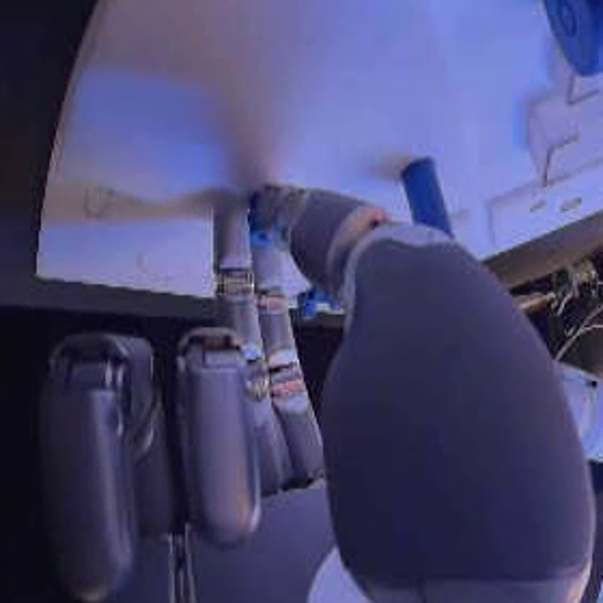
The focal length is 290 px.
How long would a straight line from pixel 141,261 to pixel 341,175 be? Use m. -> 0.132 m
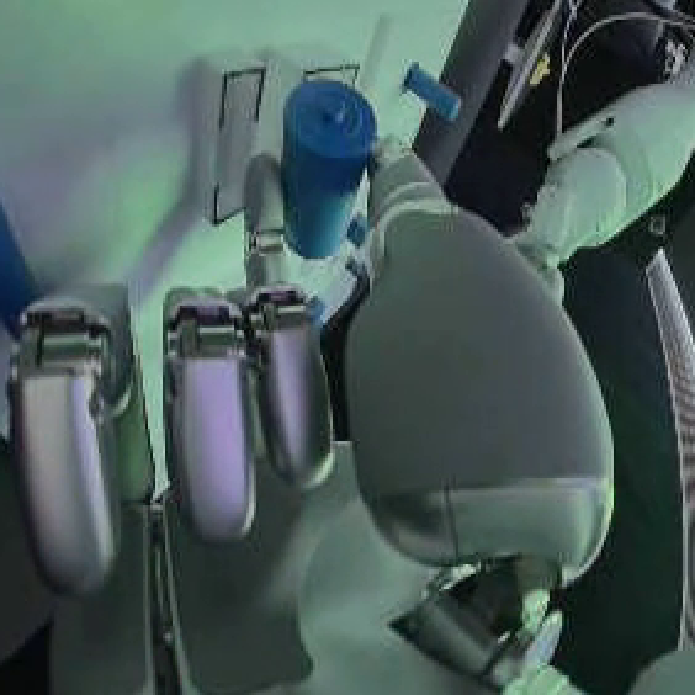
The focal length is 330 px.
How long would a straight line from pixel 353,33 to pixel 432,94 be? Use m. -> 0.086 m
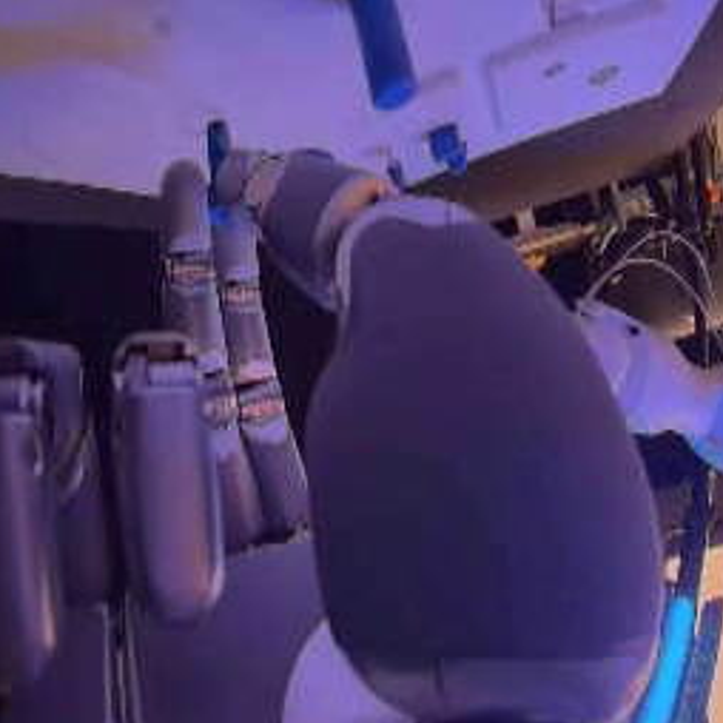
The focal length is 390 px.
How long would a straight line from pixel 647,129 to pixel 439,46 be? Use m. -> 0.369 m
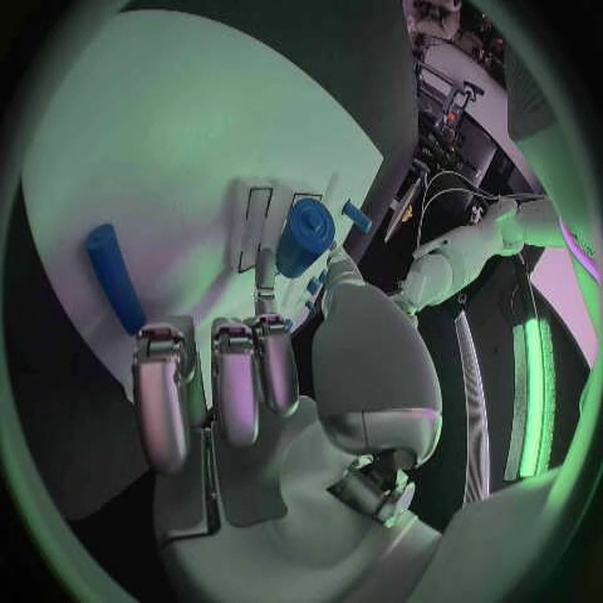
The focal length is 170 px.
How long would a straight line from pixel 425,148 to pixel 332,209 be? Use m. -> 0.590 m
